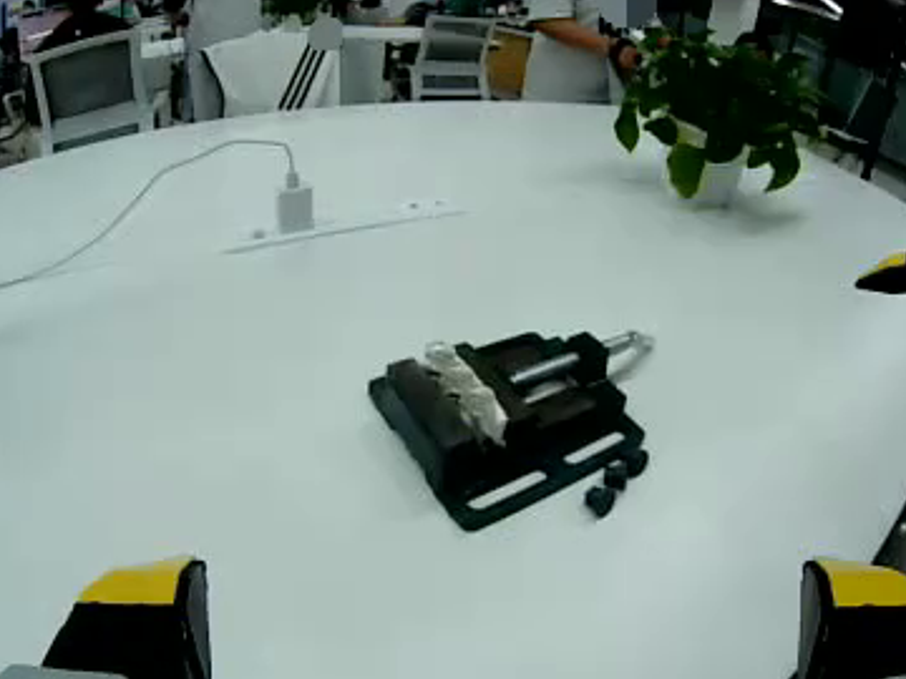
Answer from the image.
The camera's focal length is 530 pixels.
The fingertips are 136 mm off the table.
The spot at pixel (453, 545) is 0 mm above the table.
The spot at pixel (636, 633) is 0 mm above the table.
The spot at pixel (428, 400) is 42 mm above the table.
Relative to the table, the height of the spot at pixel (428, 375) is 43 mm.
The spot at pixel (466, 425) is 44 mm above the table.
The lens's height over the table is 250 mm.
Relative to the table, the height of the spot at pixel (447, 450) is 39 mm.
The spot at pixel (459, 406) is 44 mm above the table.
